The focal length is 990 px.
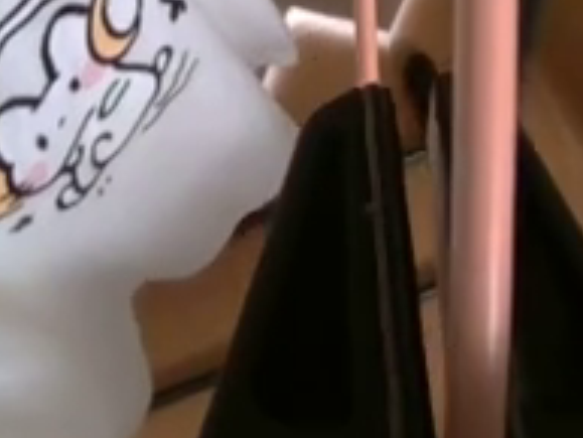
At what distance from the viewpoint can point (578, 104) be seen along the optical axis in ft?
4.095

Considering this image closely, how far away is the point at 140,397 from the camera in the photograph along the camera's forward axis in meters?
0.866

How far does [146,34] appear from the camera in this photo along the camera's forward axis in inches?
22.38

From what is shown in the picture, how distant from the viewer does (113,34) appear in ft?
1.758

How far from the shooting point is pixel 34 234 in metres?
0.586

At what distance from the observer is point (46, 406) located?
23.66 inches

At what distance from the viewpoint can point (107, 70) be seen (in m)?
0.550

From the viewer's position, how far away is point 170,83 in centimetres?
62.0

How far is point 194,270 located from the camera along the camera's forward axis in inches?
35.40
